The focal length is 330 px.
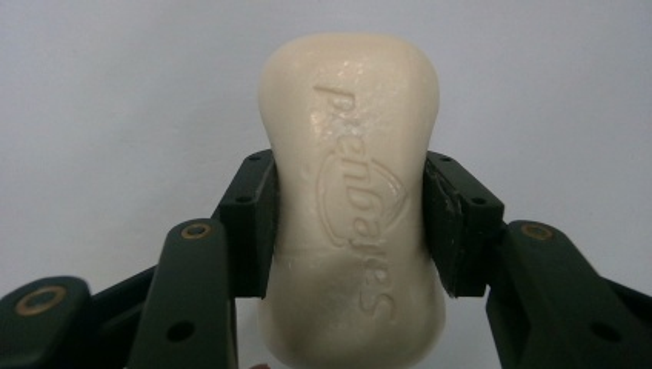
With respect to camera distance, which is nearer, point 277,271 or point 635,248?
point 277,271

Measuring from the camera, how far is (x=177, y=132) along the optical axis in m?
0.14

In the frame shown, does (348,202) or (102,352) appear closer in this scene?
(102,352)

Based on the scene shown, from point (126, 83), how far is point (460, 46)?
5.92 inches

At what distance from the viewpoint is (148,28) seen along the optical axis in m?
0.15

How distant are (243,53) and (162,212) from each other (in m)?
0.08

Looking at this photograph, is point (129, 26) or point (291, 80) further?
point (129, 26)

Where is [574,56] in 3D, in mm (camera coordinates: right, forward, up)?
(117, 156, 61)

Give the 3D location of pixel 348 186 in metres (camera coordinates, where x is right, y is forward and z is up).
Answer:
(0.006, 0.089, -0.001)

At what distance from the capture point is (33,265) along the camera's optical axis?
13.2 centimetres

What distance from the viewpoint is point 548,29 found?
0.16 metres

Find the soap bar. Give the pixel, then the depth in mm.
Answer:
[354,191], 89 mm

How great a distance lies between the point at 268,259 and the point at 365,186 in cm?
3.2

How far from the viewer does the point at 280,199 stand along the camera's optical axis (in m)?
0.10

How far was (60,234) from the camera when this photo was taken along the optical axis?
13.4 cm

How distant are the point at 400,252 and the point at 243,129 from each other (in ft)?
0.29

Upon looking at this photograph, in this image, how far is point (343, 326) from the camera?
0.284ft

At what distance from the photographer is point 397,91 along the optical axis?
9.0 centimetres
